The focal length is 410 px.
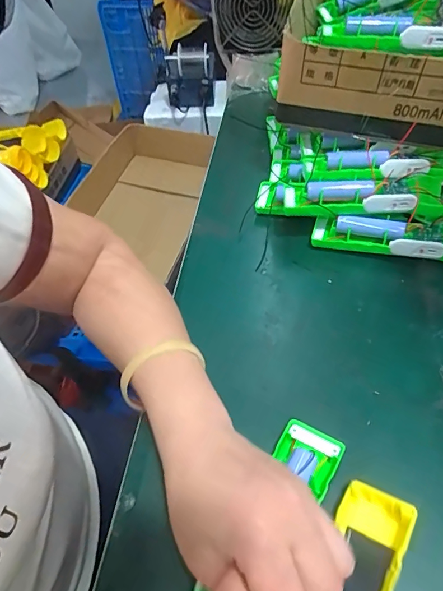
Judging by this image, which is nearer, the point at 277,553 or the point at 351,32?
the point at 277,553

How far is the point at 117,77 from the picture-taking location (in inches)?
84.89

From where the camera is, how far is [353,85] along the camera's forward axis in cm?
41.8

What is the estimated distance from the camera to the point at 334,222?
43.2 cm

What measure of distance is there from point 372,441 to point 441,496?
0.055 m

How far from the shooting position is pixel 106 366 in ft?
1.995

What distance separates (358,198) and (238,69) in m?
0.424

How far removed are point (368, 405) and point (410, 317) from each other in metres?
0.101

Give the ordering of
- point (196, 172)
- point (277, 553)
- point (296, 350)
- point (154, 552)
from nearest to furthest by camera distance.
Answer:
point (277, 553) → point (154, 552) → point (296, 350) → point (196, 172)

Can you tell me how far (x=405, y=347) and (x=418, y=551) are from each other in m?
0.157

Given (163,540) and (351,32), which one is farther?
(351,32)

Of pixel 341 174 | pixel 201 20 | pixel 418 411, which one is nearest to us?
pixel 418 411

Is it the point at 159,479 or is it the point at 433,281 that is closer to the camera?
the point at 159,479

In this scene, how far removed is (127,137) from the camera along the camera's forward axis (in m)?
0.910

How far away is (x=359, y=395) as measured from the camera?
328 mm

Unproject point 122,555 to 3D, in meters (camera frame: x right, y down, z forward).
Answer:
(-0.065, 0.171, 0.265)

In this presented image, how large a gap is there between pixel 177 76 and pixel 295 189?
74.9 cm

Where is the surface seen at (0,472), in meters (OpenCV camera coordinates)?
(-0.106, 0.085, 0.195)

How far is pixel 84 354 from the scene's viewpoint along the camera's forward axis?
603 mm

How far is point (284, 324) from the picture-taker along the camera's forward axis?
1.244ft

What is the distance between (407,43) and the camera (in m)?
0.431

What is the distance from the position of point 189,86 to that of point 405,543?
1070 millimetres

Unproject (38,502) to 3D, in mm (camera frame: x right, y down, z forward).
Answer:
(-98, 111, 217)
